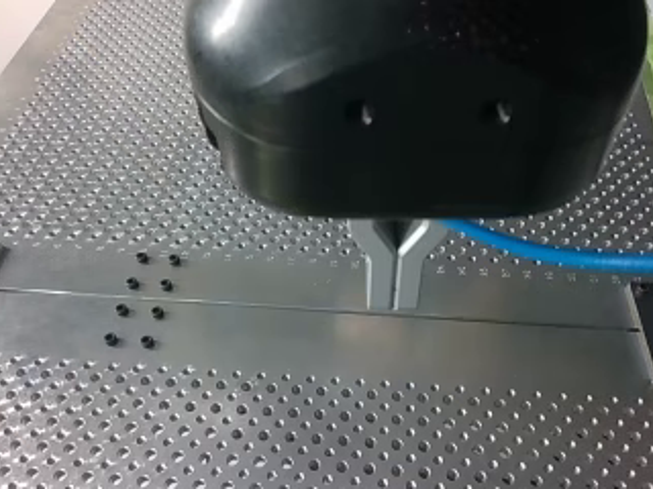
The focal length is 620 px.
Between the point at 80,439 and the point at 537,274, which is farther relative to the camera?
the point at 537,274

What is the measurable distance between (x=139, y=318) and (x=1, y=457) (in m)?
0.144

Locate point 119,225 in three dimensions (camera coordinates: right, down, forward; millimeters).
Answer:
(-201, -19, 612)

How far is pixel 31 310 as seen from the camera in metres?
0.544

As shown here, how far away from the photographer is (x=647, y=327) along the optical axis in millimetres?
522

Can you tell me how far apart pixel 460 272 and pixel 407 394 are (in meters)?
0.139

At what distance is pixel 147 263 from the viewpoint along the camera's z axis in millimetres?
578

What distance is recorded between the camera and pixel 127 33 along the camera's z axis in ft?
2.792

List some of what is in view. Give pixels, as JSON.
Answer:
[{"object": "cable", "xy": [600, 261]}]

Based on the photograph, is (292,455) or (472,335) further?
(472,335)

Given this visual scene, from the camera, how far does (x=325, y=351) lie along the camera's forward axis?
0.513 meters

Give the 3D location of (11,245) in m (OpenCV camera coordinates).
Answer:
(-0.295, 0.001, 0.595)

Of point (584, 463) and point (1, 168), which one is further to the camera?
point (1, 168)

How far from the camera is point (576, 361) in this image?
19.86 inches

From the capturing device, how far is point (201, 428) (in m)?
0.468

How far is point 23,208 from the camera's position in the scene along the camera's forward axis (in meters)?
0.629

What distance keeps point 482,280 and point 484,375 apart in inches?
3.98

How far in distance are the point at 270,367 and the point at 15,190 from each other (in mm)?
343
